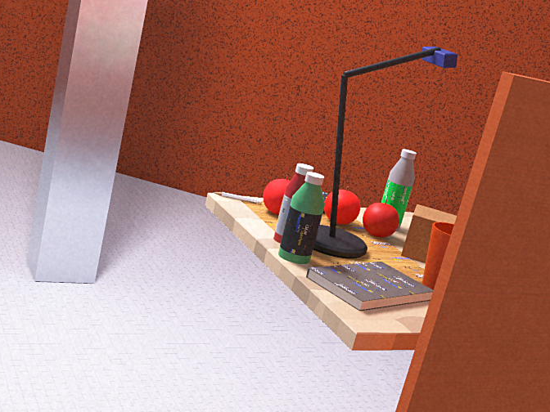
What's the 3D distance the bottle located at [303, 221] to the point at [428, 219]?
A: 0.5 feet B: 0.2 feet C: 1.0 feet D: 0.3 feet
C
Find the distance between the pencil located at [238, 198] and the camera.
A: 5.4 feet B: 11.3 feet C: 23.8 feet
A
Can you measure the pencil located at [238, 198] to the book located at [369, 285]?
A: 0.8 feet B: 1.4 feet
B
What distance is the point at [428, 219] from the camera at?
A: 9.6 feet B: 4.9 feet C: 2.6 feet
B
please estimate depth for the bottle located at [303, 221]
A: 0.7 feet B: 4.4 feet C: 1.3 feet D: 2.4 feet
B
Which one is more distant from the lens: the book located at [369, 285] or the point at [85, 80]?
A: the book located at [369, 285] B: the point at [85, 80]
B
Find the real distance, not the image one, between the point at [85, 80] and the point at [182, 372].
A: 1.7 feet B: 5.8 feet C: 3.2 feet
C
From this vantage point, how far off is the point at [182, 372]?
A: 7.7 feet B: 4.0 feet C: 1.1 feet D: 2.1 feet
A
